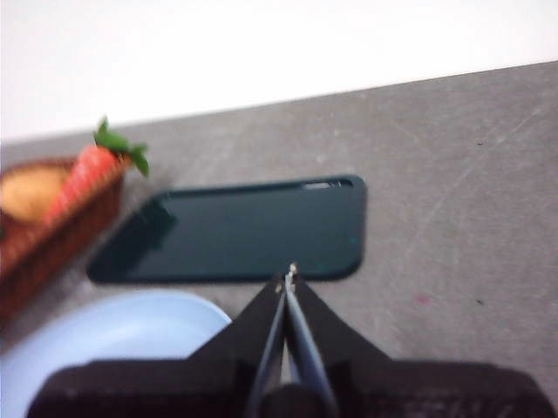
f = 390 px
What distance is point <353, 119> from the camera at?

I'd estimate 597 millimeters.

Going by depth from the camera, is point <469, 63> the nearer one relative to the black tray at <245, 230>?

No.

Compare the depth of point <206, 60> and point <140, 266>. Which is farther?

The more distant is point <206, 60>.

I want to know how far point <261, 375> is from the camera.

Maybe 81 millimeters.

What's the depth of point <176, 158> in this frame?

608 millimeters, roughly.

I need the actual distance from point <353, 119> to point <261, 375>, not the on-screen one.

That's roughly 553 millimeters.

